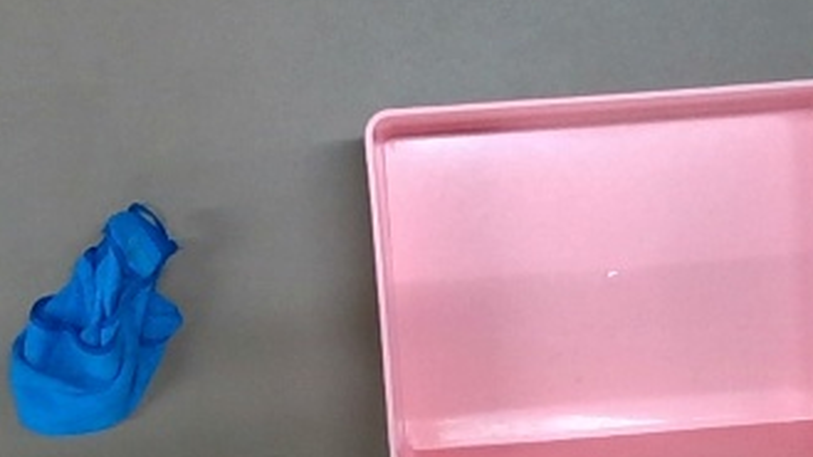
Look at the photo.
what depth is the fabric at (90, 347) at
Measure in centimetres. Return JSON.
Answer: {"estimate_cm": 62.1}
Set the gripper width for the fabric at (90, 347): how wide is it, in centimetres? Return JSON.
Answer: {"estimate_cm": 8.4}
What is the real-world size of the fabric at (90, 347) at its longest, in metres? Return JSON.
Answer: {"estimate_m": 0.160}
